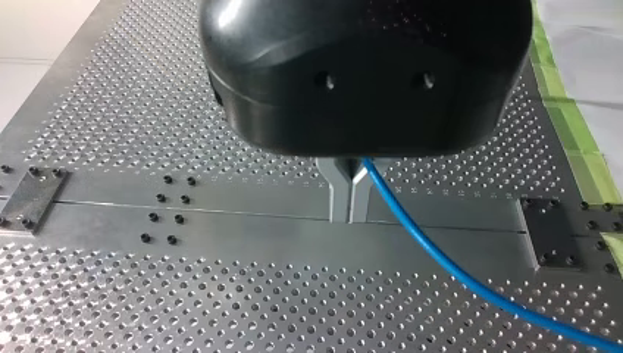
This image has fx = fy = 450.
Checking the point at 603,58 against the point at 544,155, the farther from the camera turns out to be the point at 603,58.
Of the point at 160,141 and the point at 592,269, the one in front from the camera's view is the point at 592,269.
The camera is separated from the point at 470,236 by 21 inches.
